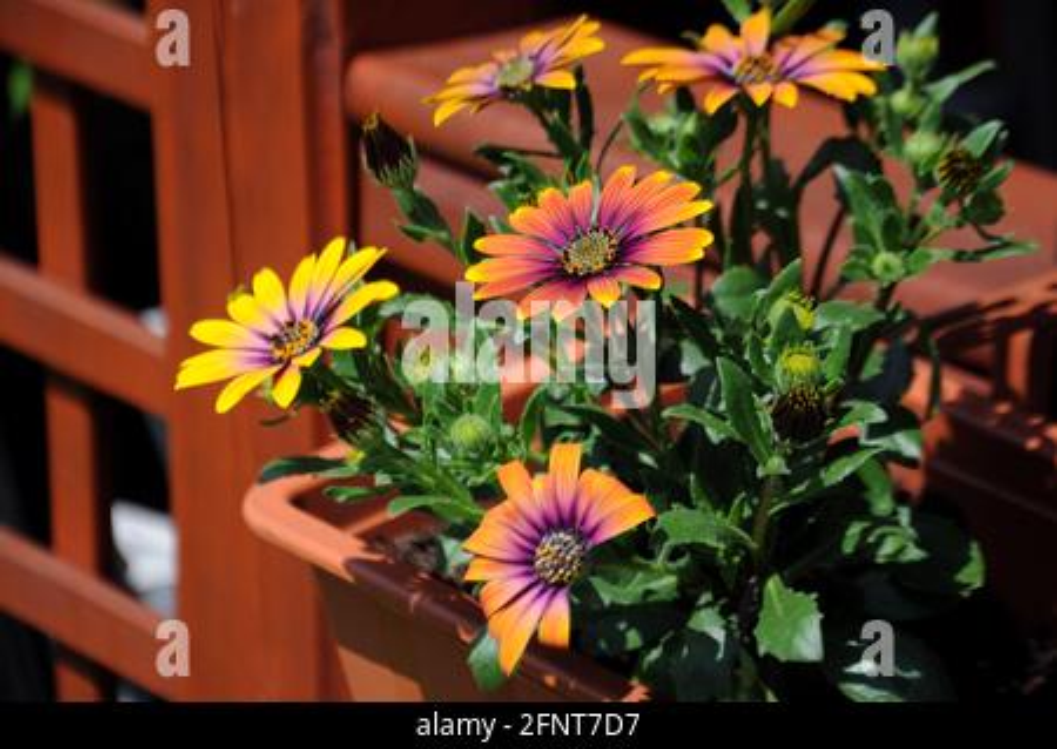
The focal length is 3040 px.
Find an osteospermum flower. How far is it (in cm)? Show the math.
Location: (759, 64)
Edges: (623, 62), (882, 66)
Size in the image = sqrt((882 - 623)**2 + (66 - 62)**2) = 259 px
True size ~ 7.4 cm
Depth = focal length * true size / size in the image = 3040 * 7.4 / 259 = 86.9 cm
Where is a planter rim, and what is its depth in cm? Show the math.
Location: (407, 583)
Edges: (247, 494), (642, 696)
Size in the image = sqrt((642 - 247)**2 + (696 - 494)**2) = 444 px
True size ~ 13.0 cm
Depth = focal length * true size / size in the image = 3040 * 13.0 / 444 = 89.0 cm
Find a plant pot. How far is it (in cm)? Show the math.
Location: (402, 609)
Edges: (247, 501), (637, 698)
Size in the image = sqrt((637 - 247)**2 + (698 - 501)**2) = 437 px
True size ~ 13.0 cm
Depth = focal length * true size / size in the image = 3040 * 13.0 / 437 = 90.4 cm
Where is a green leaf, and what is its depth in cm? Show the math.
Location: (743, 409)
Edges: (722, 358), (764, 463)
Size in the image = sqrt((764 - 722)**2 + (463 - 358)**2) = 113 px
True size ~ 3.1 cm
Depth = focal length * true size / size in the image = 3040 * 3.1 / 113 = 83.4 cm
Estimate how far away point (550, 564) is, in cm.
79.2
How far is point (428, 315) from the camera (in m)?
0.89
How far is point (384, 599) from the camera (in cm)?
89.4
